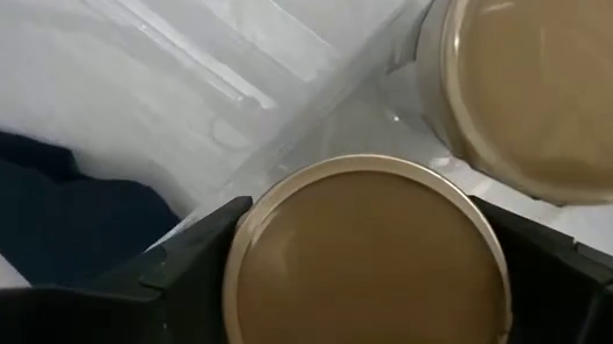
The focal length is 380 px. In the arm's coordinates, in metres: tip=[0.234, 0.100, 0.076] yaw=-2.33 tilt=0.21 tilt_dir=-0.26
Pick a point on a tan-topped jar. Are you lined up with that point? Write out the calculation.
Tan-topped jar: at (369, 257)
Spot straight below the gripper: (360, 210)
Error right in the picture: about 0.002 m
Error up in the picture: about -0.002 m
Picture right, in the arm's axes = (cos(yaw), sin(yaw)) = (cos(-2.33), sin(-2.33)) = (-0.688, -0.725)
Picture up, in the arm's axes = (-sin(yaw), cos(yaw)) = (0.725, -0.688)
Move = error right * picture right + error up * picture up = 0.002 * (-0.688, -0.725) + (-0.002) * (0.725, -0.688) = (-0.003, 0.000) m
Target = tip + move = (0.234, 0.100) + (-0.003, 0.000) = (0.231, 0.100) m
Length of the move = sqrt((-0.003)^2 + 0.000^2) = 0.003 m
Lined up (within 0.02 m)? 0.003 < 0.02, so yes
